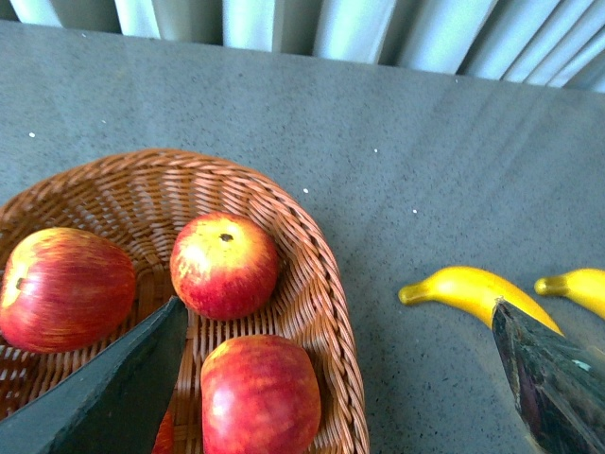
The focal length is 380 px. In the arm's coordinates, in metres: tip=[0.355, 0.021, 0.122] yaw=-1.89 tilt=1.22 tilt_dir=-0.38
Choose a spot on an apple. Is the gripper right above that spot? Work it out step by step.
Apple: at (261, 401)
Going straight down, the gripper lands at: (278, 413)
Gap right in the picture ≈ -0.009 m
Gap up in the picture ≈ 0.004 m
Picture right, in the arm's axes = (cos(yaw), sin(yaw)) = (cos(-1.89), sin(-1.89)) = (-0.314, -0.949)
Picture up, in the arm's axes = (-sin(yaw), cos(yaw)) = (0.949, -0.314)
Move = gap right × picture right + gap up × picture up = -0.009 × (-0.314, -0.949) + 0.004 × (0.949, -0.314) = (0.007, 0.007) m
Goal = tip + move = (0.355, 0.021) + (0.007, 0.007) = (0.362, 0.028) m
Length of the move = √(0.007² + 0.007²) = 0.010 m
Lined up (within 0.02 m)? 0.010 < 0.02, so yes
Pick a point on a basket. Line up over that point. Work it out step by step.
Basket: at (135, 199)
Going straight down, the gripper lands at: (278, 413)
Gap right in the picture ≈ -0.115 m
Gap up in the picture ≈ 0.158 m
Picture right, in the arm's axes = (cos(yaw), sin(yaw)) = (cos(-1.89), sin(-1.89)) = (-0.314, -0.949)
Picture up, in the arm's axes = (-sin(yaw), cos(yaw)) = (0.949, -0.314)
Move = gap right × picture right + gap up × picture up = -0.115 × (-0.314, -0.949) + 0.158 × (0.949, -0.314) = (0.186, 0.060) m
Goal = tip + move = (0.355, 0.021) + (0.186, 0.060) = (0.541, 0.081) m
Length of the move = √(0.186² + 0.060²) = 0.195 m
Lined up before moving (within 0.02 m)? 0.195 ≥ 0.02, so no
